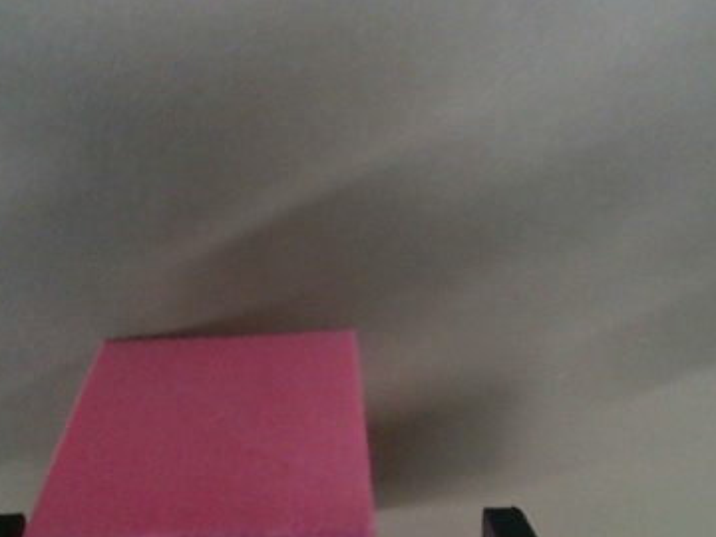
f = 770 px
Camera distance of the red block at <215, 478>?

13.8 cm

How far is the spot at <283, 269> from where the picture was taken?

17.1 cm

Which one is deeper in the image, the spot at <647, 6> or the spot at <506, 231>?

The spot at <506, 231>

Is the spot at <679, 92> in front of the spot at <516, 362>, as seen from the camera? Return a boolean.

True

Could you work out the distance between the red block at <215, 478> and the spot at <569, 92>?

10.1 cm

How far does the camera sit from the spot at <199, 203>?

16.2 cm

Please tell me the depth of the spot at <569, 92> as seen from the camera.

15.5 cm

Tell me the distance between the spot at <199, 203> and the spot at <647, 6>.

9.7 cm

